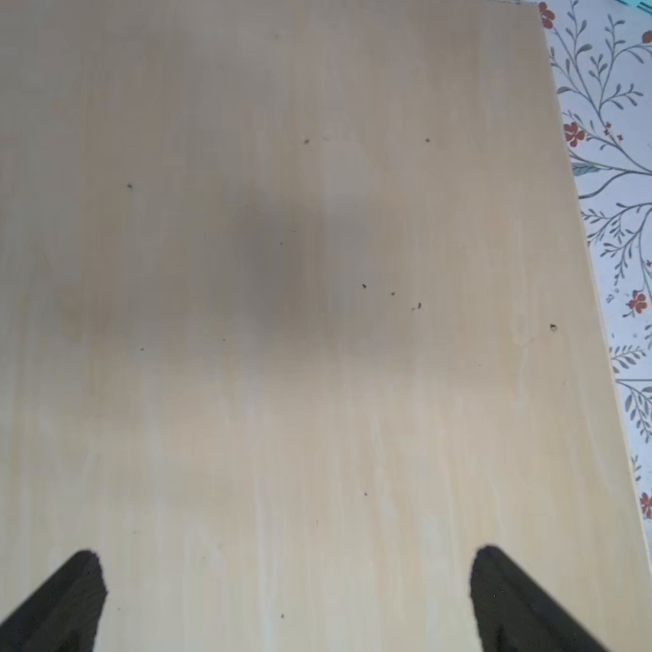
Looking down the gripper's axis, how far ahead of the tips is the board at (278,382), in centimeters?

9.1 cm forward.

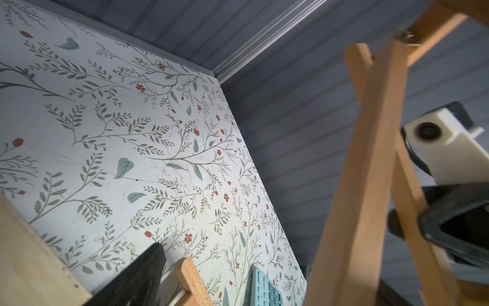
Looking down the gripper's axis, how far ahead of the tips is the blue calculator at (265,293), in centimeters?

12.6 cm forward.

